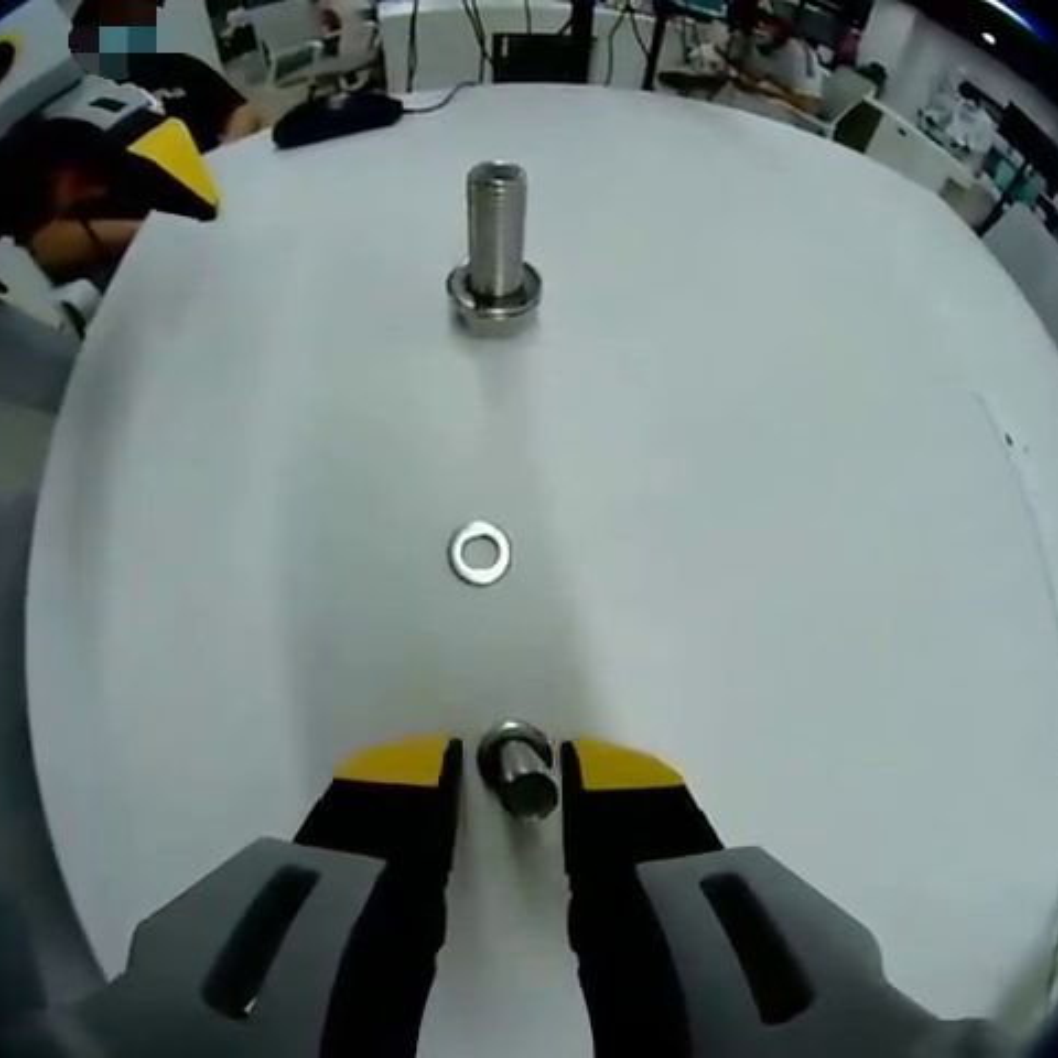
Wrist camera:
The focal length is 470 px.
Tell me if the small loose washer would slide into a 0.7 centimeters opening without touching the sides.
no
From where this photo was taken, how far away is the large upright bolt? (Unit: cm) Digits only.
13.3
